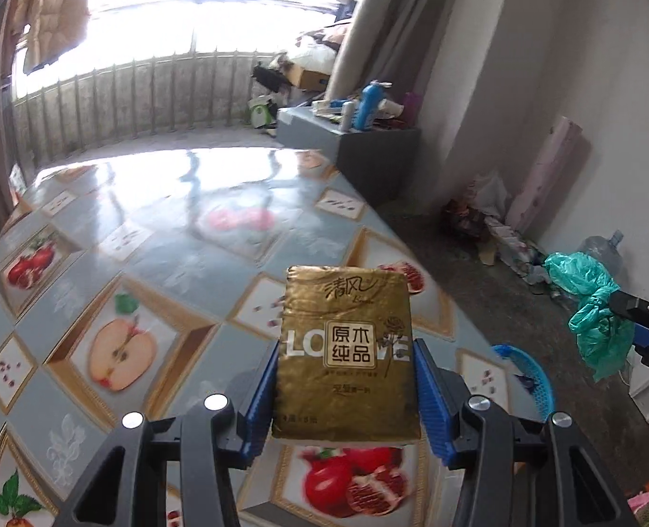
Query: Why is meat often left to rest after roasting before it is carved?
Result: Resting lets the juices settle back through the meat so that less is lost when it is cut.
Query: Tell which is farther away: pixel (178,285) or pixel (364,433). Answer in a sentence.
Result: Given pixel (178,285) and pixel (364,433), the farther one from the lens is pixel (178,285).
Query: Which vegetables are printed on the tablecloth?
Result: None; it shows fruit, such as pomegranates.
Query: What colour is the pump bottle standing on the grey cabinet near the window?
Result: The pump bottle is blue.
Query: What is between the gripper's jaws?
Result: The gripper has a gold packet with Chinese characters on it between its jaws.
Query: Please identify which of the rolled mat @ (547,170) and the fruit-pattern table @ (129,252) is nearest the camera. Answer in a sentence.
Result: Looking at the rolled mat @ (547,170) and the fruit-pattern table @ (129,252), the camera sits closer to the fruit-pattern table.
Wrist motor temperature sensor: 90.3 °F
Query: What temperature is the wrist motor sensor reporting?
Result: 90.3 °F
